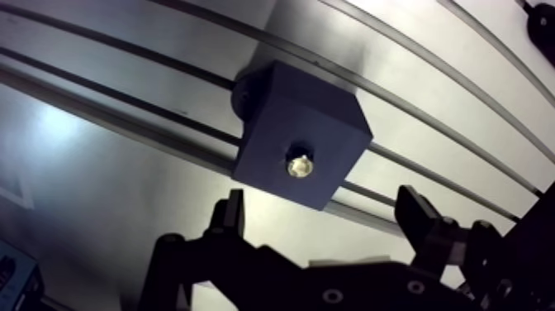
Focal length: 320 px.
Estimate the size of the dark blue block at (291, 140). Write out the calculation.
Real span ≈ 9.5 cm
Edges: (270, 192), (317, 78)
Span in the image = √((317 − 270)² + (192 − 78)²) = 123 px
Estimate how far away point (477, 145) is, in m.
0.273
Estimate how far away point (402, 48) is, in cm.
23.1
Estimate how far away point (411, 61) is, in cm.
23.6
